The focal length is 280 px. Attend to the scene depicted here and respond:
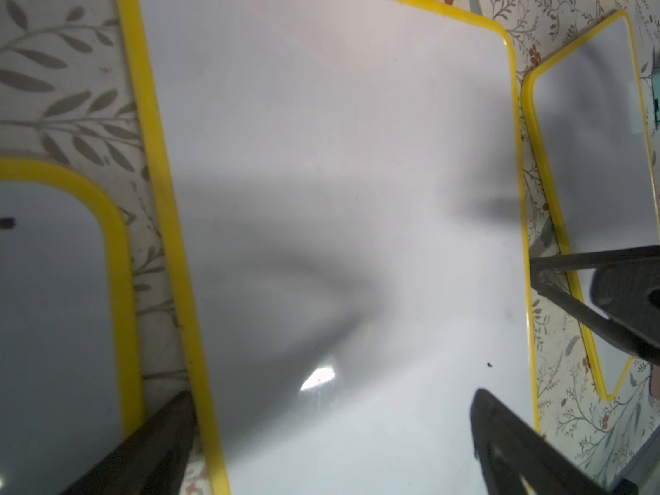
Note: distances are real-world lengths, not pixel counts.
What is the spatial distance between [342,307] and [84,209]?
0.10 metres

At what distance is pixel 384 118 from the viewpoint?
0.438ft

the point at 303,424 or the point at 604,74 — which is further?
the point at 604,74

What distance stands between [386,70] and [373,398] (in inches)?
5.82

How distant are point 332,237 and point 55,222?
90mm

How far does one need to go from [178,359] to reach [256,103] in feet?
0.30

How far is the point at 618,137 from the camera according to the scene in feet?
0.90

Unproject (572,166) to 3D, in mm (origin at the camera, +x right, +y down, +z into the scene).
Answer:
(201, -63, 229)

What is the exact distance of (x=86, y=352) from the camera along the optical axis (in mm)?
84

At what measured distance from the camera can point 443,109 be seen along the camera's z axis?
15.3 cm

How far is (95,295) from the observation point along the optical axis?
8.5cm

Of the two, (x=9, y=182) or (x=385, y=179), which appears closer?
(x=9, y=182)

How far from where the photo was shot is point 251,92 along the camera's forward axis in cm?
10.4

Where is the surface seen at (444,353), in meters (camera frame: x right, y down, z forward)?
(0.065, 0.056, 0.156)

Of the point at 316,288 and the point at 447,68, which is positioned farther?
the point at 447,68

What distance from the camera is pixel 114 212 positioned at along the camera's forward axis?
8.5 centimetres

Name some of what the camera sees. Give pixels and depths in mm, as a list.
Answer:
- whiteboard (343, 215): 124 mm

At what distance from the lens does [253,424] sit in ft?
0.35
